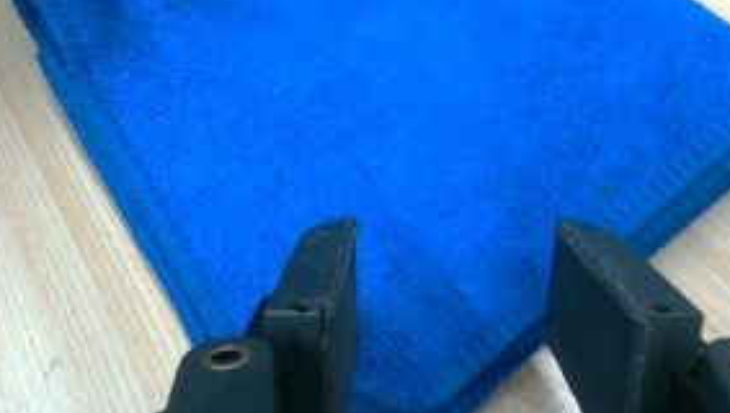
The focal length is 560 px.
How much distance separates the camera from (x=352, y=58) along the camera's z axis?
0.489 ft

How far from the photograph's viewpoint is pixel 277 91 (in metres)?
0.146

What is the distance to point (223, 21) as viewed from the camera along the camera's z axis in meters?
0.155

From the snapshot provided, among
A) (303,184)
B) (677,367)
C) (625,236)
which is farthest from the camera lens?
(303,184)

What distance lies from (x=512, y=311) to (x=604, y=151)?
42 millimetres

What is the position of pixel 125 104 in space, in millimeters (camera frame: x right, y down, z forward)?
(-60, -26, 147)

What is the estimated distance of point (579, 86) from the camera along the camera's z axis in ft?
0.432

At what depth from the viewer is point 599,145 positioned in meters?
0.123

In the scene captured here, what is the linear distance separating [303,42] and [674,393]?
0.401 feet

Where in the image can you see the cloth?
[416, 73]

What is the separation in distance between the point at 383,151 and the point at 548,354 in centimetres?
6.1

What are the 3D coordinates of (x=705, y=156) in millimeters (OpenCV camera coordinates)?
(72, -11, 114)

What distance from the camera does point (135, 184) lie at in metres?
0.137

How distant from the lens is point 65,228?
0.495 feet

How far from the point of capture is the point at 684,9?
0.135 meters

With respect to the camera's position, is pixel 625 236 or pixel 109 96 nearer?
pixel 625 236

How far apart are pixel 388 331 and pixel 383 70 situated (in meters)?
0.069

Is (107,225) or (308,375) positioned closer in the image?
(308,375)
